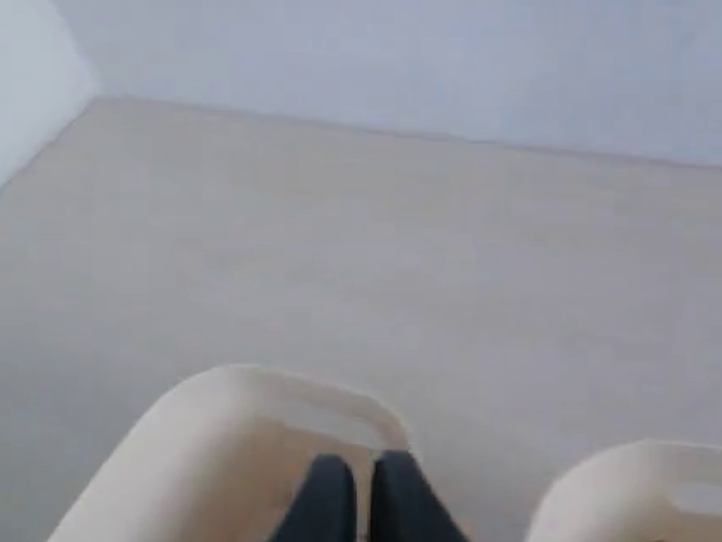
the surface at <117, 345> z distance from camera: 76 centimetres
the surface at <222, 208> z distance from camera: 87 centimetres
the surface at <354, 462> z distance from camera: 50 centimetres
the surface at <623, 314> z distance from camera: 62 centimetres
